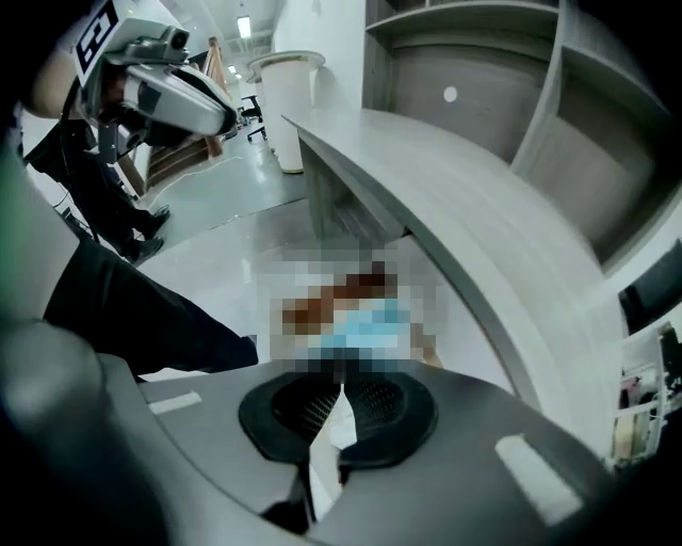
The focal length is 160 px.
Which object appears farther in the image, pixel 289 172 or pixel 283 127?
pixel 289 172

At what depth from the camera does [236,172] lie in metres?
1.150

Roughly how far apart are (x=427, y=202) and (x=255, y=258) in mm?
1057

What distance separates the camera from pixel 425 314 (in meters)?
0.134

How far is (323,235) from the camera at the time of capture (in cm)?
99.8

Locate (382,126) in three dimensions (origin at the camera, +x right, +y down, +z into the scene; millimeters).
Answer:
(76, -283, 251)

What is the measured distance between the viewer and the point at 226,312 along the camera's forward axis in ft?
2.547

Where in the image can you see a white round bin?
[289, 97]

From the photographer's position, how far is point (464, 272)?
68 mm

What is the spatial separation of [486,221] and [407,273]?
0.084 meters

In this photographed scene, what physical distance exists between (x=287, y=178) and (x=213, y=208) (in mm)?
545

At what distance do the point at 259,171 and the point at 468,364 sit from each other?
1.558 meters

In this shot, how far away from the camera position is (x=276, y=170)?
108.7 centimetres

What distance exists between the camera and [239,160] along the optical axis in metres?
1.320

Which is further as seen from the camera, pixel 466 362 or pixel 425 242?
pixel 466 362

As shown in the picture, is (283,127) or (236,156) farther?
(236,156)

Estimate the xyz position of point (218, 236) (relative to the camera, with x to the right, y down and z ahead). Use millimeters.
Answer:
(-741, -196, 804)

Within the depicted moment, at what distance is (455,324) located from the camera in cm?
12.4
